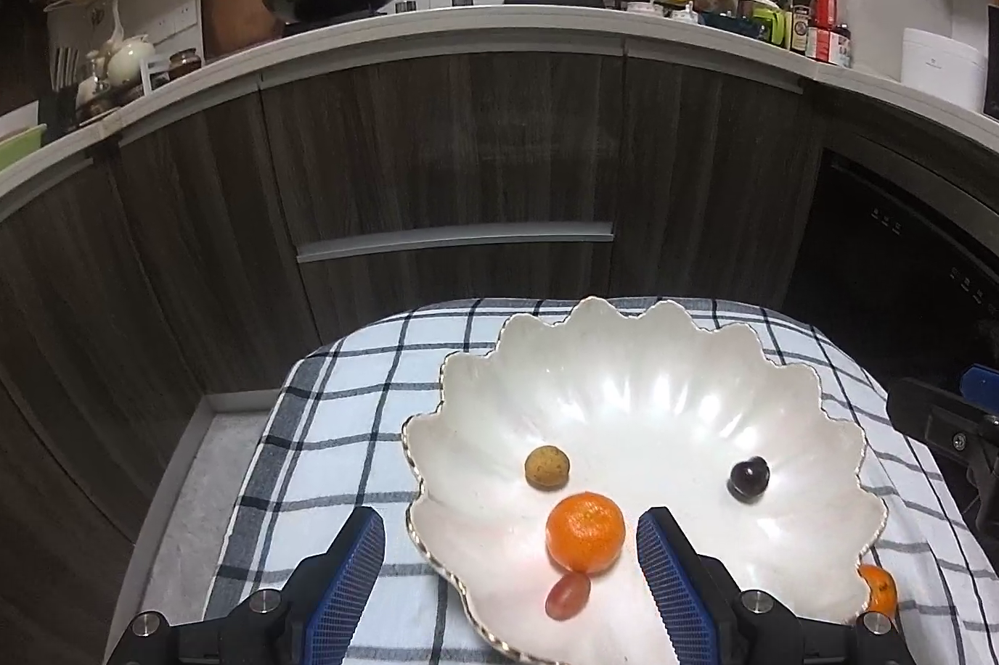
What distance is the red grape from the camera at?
I'd estimate 8.4 in.
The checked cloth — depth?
I'd estimate 12.8 in.
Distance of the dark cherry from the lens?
The dark cherry sits about 10.1 in away.
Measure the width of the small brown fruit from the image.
That'd be about 1.1 in.
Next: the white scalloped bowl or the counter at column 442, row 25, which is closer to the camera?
That's the white scalloped bowl.
